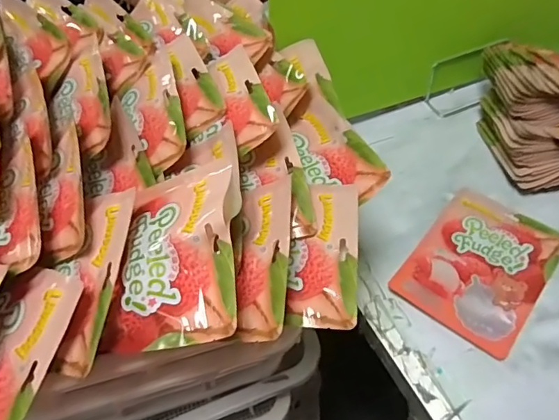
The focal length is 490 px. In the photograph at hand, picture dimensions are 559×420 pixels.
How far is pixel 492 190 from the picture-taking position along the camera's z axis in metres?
0.722

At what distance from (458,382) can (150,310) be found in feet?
1.205

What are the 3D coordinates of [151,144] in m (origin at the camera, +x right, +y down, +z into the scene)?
(-0.130, -0.066, 0.495)

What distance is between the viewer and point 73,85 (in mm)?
541

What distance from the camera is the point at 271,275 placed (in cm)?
41.2

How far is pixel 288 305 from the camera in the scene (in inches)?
16.96

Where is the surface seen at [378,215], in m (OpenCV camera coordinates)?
(0.140, 0.007, 0.693)

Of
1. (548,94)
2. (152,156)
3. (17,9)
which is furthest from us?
(548,94)

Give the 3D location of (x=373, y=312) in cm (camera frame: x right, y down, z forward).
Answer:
(11.7, 12.8, 61.1)

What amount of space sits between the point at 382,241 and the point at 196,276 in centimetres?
35.4

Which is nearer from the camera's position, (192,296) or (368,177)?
(192,296)

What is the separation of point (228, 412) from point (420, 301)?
278 mm

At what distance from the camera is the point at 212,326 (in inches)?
14.43

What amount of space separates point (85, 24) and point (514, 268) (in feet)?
2.061

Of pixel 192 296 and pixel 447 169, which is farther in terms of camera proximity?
pixel 447 169

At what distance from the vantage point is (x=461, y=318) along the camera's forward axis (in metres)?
0.597

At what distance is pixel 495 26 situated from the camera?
0.794 meters

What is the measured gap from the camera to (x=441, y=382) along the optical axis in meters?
0.557

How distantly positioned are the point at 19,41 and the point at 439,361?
2.064 ft

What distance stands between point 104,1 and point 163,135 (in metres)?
0.259

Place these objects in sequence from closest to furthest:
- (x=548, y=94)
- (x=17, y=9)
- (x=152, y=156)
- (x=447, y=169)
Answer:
(x=152, y=156), (x=17, y=9), (x=548, y=94), (x=447, y=169)

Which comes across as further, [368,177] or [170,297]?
[368,177]

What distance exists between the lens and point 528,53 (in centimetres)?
73.6
